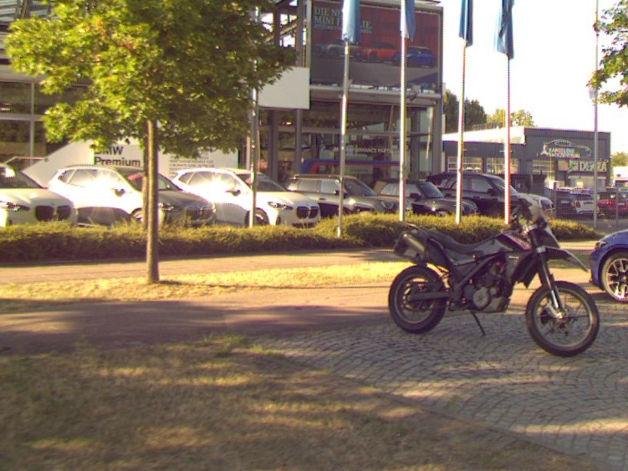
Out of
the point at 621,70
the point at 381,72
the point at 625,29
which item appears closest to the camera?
the point at 625,29

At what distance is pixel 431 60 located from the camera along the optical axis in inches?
1119

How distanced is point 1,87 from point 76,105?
1424 centimetres

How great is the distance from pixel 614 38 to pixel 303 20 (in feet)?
36.2

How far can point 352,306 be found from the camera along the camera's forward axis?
9.49 m

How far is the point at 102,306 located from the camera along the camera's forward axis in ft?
30.1

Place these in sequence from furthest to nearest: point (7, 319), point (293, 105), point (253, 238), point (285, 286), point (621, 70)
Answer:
point (293, 105) → point (621, 70) → point (253, 238) → point (285, 286) → point (7, 319)

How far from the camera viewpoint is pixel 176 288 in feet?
35.5

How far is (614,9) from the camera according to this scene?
63.4ft

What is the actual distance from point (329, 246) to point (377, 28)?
1293 cm

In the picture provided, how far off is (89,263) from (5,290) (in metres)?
2.89

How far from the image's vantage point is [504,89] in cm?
2055

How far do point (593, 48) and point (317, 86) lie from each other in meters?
10.1

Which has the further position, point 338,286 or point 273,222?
point 273,222

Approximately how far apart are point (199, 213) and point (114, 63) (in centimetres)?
773

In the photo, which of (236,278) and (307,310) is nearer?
(307,310)

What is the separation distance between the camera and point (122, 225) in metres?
15.5

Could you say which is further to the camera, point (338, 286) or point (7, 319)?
point (338, 286)

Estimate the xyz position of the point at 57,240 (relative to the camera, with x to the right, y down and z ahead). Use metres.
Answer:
(-4.10, 0.06, 13.77)

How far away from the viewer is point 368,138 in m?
37.6

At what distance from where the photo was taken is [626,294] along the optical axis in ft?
34.6

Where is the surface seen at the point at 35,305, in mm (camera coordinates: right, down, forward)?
(-2994, 718, 9335)

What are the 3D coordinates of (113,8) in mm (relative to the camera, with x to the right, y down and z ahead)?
(-2433, -2669, 10209)
